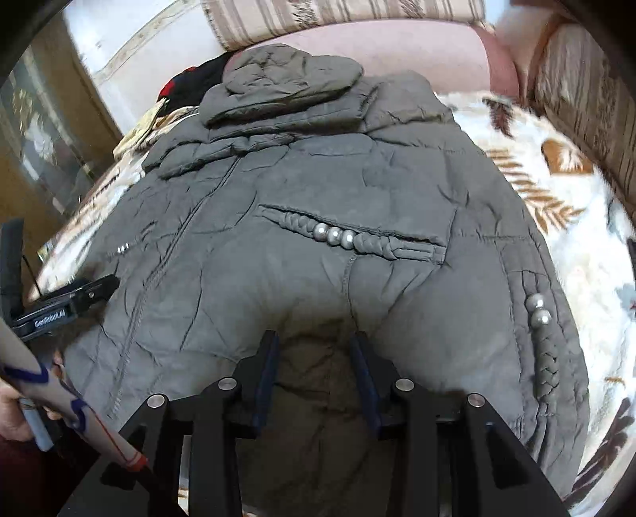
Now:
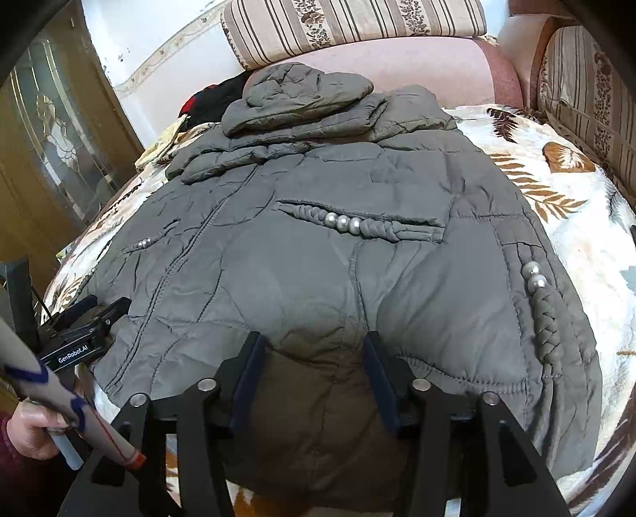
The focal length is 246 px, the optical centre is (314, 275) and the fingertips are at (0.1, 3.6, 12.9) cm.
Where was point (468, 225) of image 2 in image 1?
[471, 246]
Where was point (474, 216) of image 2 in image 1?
[478, 236]
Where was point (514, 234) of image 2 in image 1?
[520, 260]
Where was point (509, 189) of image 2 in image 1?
[515, 205]
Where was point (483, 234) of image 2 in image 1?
[488, 258]
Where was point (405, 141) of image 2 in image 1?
[399, 135]
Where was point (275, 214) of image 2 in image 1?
[258, 222]
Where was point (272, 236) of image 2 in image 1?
[256, 249]
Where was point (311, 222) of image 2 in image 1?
[298, 234]
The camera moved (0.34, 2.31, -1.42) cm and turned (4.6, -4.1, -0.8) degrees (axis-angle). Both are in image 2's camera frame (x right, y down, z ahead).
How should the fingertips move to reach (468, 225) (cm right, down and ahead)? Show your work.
Same point in image 1: (471, 246)
Lens distortion: too large to triangulate
Estimated depth ≈ 12.8 cm
Right of the camera ≈ 9.5 cm
Down from the camera ≈ -3.1 cm
Offset = (right, down, depth) - fingertips = (9.5, -3.1, 12.8) - (0.1, 3.6, 12.9) = (9.4, -6.7, -0.1) cm
Between the fingers? no
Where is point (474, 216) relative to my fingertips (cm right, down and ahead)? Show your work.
Same point in image 1: (478, 236)
Lens distortion: too large to triangulate
Estimated depth ≈ 13.0 cm
Right of the camera ≈ 10.3 cm
Down from the camera ≈ -3.8 cm
Offset = (right, down, depth) - fingertips = (10.3, -3.8, 13.0) - (0.1, 3.6, 12.9) = (10.2, -7.4, 0.1) cm
Between the fingers? no
